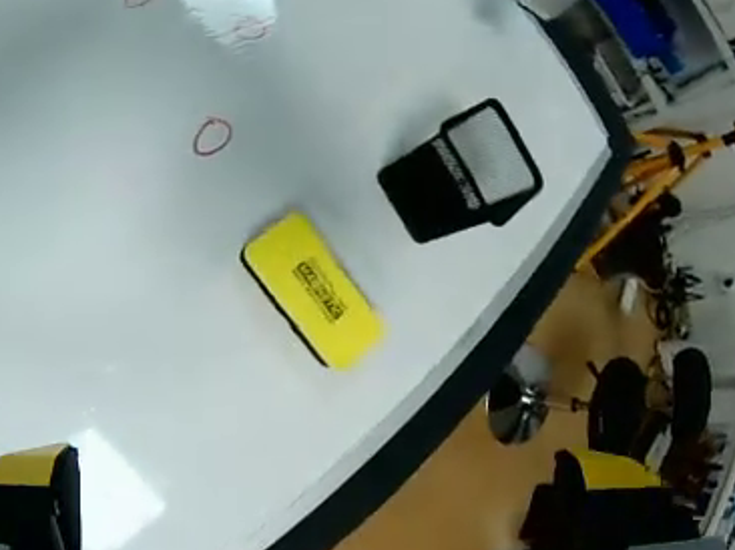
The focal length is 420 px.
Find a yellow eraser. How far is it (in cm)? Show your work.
Pixel: (288, 257)
Endpoints: (267, 230), (360, 353)
Size in the image = √((360 − 267)² + (353 − 230)²) = 154 px
Actual size ≈ 10.7 cm
Depth = focal length × actual size / size in the image = 420 × 10.7 / 154 = 29.2 cm
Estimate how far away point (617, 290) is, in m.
1.724
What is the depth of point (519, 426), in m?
1.369
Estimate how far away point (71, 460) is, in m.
0.084
